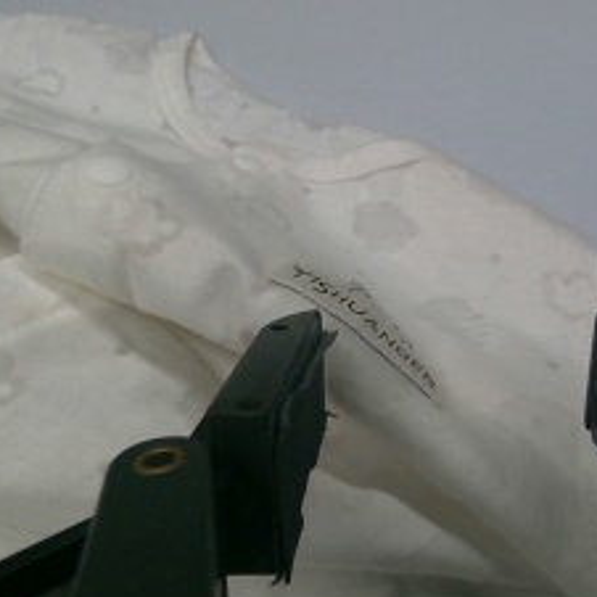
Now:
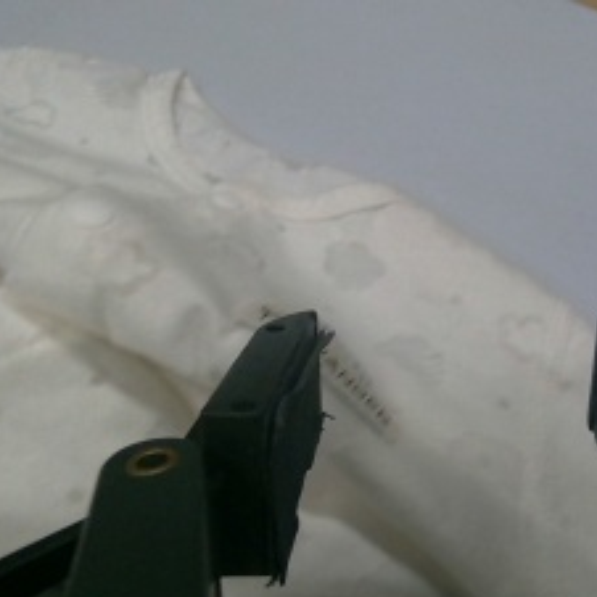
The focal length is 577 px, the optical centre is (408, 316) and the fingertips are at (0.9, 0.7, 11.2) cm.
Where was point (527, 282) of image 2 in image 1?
[570, 237]
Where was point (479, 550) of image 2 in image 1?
[538, 519]
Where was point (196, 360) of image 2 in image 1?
[227, 323]
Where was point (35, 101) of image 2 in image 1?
[43, 70]
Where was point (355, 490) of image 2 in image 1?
[404, 456]
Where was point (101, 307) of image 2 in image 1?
[123, 270]
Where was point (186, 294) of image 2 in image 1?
[213, 253]
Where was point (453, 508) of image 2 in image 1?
[509, 474]
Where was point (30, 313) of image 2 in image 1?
[48, 279]
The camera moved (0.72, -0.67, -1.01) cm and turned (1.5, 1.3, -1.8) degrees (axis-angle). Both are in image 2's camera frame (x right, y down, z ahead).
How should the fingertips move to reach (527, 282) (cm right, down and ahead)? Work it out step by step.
Match in image 1: (570, 237)
Lens distortion: small
Corrected for the turn = (570, 237) rotated by (-1.5, -1.3, 1.8) degrees = (558, 258)
Disparity in x = 558 - 527 = 31 px
Pixels from centre = 558 - 408 = 150 px
Depth = (focal length · move right - pixels from centre · move ahead) / disparity = (577 · 0.72 - 150 · (-1.01)) / 31 = (415.44 - (-151.5)) / 31 = 566.94 / 31 = 18.3 cm
Right of the camera = (x - centre x) · depth / focal length = (527 - 408) · 18.3 / 577 = 3.8 cm
Down from the camera = (y - centre y) · depth / focal length = (282 - 316) · 18.3 / 577 = -1.1 cm
From the fingertips = (right, down, depth) - fingertips = (3.8, -1.1, 18.3) - (0.9, 0.7, 11.2) = (2.9, -1.8, 7.1) cm
Between the fingers? no
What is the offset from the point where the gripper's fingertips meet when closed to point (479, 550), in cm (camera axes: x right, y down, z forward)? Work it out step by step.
Match in image 1: (538, 519)
Lens distortion: small
Corrected for the turn = (538, 519) rotated by (-1.5, -1.3, 1.8) degrees = (519, 539)
Disparity in x = 519 - 479 = 40 px
Pixels from centre = 519 - 408 = 111 px
Depth = (focal length · move right - pixels from centre · move ahead) / disparity = (577 · 0.72 - 111 · (-1.01)) / 40 = (415.44 - (-112.11)) / 40 = 527.55 / 40 = 13.2 cm
Right of the camera = (x - centre x) · depth / focal length = (479 - 408) · 13.2 / 577 = 1.6 cm
Down from the camera = (y - centre y) · depth / focal length = (550 - 316) · 13.2 / 577 = 5.4 cm
From the fingertips = (right, down, depth) - fingertips = (1.6, 5.4, 13.2) - (0.9, 0.7, 11.2) = (0.7, 4.7, 2.0) cm
Between the fingers? no
